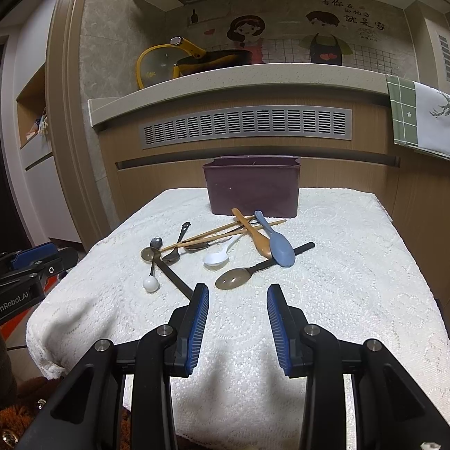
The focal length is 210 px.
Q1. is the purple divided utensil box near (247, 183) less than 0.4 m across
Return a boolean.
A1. True

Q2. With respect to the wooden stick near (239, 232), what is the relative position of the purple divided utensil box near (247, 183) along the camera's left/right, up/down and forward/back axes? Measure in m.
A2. Right: 0.015 m, up: 0.091 m, forward: 0.025 m.

